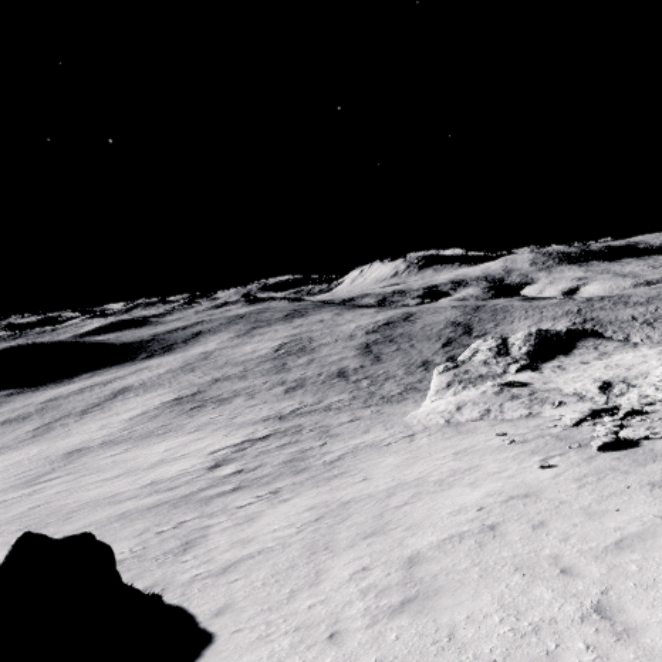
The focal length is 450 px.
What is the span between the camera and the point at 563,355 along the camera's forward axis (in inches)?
1693

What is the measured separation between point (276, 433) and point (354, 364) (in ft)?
108

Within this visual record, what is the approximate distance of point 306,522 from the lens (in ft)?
48.7

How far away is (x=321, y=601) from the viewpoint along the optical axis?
30.3ft

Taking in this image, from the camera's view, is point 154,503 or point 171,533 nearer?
point 171,533

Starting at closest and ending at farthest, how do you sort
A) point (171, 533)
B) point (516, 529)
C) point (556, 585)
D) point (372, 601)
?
point (556, 585), point (372, 601), point (516, 529), point (171, 533)

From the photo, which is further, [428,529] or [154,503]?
[154,503]

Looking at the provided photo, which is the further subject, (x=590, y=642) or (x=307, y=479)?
(x=307, y=479)

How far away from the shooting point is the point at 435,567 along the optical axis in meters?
9.46

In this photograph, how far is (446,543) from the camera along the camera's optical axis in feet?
34.6

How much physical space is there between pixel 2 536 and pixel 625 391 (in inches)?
1319

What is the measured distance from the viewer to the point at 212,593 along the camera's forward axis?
36.0ft

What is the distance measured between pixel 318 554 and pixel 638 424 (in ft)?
48.3

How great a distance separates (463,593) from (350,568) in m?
3.02

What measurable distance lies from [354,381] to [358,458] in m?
34.8

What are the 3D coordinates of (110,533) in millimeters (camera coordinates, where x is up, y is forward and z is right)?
(-7891, 18800, -8579)

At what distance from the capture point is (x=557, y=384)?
1324 inches

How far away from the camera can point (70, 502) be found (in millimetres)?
26409

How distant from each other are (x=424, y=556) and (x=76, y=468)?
36.3 m

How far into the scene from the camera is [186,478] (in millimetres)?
26785

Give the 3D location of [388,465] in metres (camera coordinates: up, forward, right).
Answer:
(-6.01, 20.75, 2.64)

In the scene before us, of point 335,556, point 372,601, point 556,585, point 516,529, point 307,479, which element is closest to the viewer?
point 556,585

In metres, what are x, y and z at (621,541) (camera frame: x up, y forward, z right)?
(-3.95, 8.56, 5.46)
